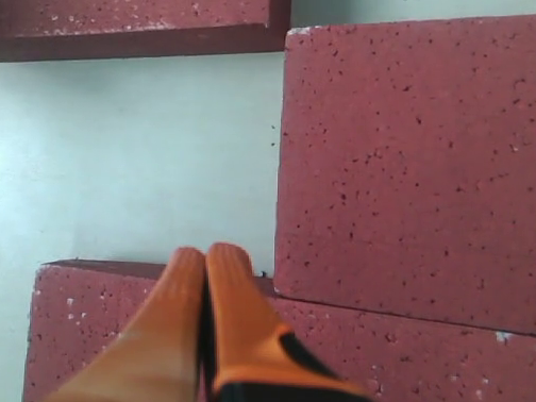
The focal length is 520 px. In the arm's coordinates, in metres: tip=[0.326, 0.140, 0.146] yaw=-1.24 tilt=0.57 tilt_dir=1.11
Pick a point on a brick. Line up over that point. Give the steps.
Brick: at (416, 191)
Spot straight below the gripper: (310, 232)
Offset right in the picture ≈ 0.041 m
Offset up in the picture ≈ 0.018 m
Picture right, in the arm's axes = (cos(yaw), sin(yaw)) = (cos(-1.24), sin(-1.24)) = (0.325, -0.946)
Picture up, in the arm's axes = (-sin(yaw), cos(yaw)) = (0.946, 0.325)
Move = offset right * picture right + offset up * picture up = 0.041 * (0.325, -0.946) + 0.018 * (0.946, 0.325) = (0.030, -0.033) m
Goal = tip + move = (0.326, 0.140) + (0.030, -0.033) = (0.356, 0.107) m
Length of the move = sqrt(0.030^2 + (-0.033)^2) = 0.045 m
Already lined up (within 0.02 m)? 0.045 >= 0.02, so no
